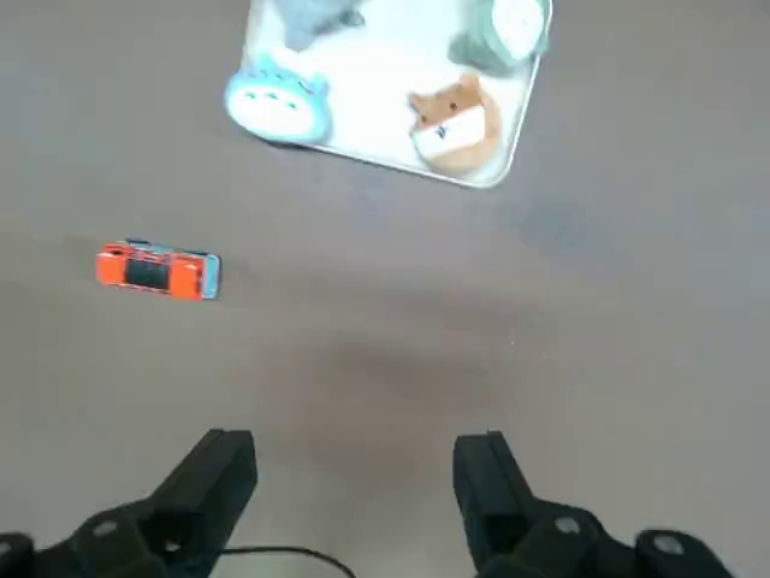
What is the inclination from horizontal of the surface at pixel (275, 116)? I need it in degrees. 24°
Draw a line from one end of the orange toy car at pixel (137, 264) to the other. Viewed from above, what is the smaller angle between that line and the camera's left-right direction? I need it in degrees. 11°
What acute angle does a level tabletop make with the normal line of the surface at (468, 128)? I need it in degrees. 81°
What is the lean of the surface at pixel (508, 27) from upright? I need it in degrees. 74°
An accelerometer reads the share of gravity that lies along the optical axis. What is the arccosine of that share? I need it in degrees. 10°
